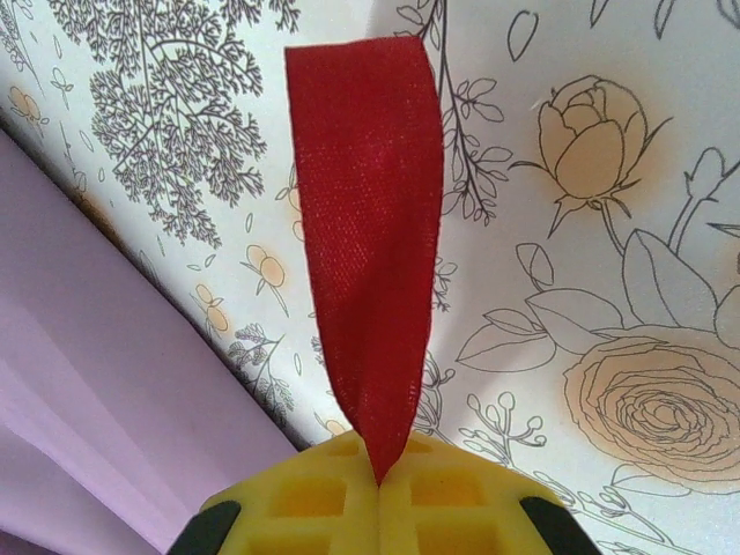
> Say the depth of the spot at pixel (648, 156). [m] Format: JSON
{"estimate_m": 0.068}
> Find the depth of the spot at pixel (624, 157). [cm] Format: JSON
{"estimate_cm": 7.0}
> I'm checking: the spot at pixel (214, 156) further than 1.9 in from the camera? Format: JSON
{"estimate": true}
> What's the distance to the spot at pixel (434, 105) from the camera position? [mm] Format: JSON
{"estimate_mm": 63}
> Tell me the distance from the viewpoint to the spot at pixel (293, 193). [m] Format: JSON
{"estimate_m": 0.113}
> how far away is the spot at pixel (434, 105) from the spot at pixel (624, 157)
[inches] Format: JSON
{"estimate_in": 1.3}
